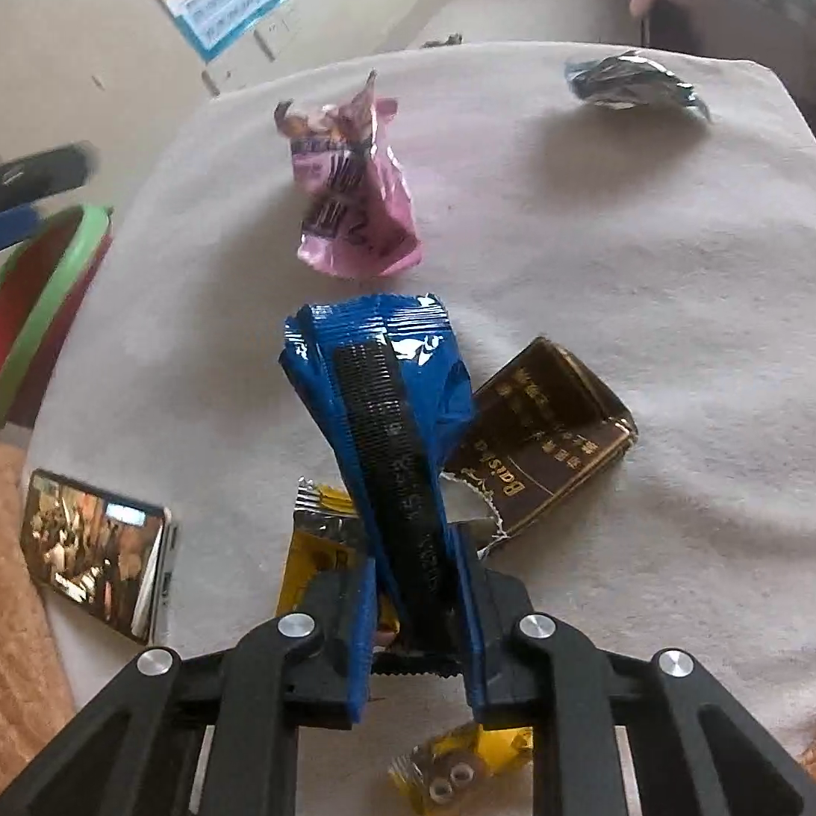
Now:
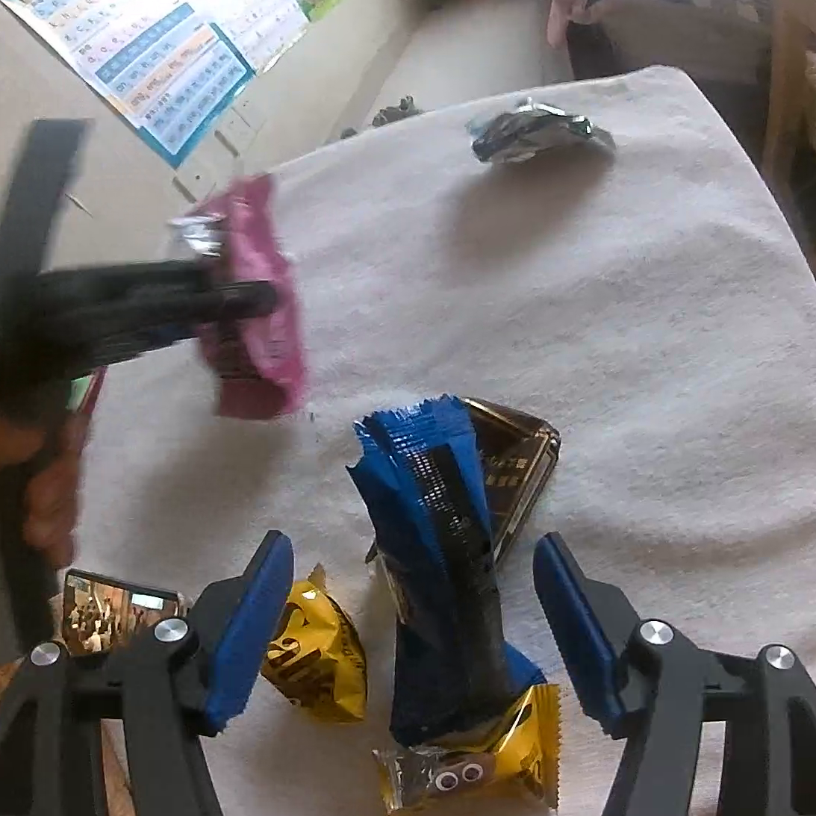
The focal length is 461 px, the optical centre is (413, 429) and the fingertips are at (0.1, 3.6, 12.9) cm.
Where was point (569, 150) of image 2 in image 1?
[666, 112]
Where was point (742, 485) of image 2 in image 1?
[805, 480]
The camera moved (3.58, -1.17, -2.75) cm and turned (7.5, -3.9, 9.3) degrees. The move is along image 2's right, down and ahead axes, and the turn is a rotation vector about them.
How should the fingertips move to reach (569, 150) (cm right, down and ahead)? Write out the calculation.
Match in image 1: (666, 112)
Lens distortion: too large to triangulate
Estimated depth ~ 24.5 cm
Right of the camera ~ 10.0 cm
Down from the camera ~ -18.0 cm
Offset = (right, down, depth) - fingertips = (10.0, -18.0, 24.5) - (0.1, 3.6, 12.9) = (9.9, -21.6, 11.6) cm
Would the fingertips close on that exact spot? no
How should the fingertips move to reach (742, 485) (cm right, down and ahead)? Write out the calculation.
Match in image 1: (805, 480)
Lens distortion: too large to triangulate
Estimated depth ~ 14.6 cm
Right of the camera ~ 12.9 cm
Down from the camera ~ 2.2 cm
Offset = (right, down, depth) - fingertips = (12.9, 2.2, 14.6) - (0.1, 3.6, 12.9) = (12.8, -1.4, 1.7) cm
Would the fingertips close on that exact spot? no
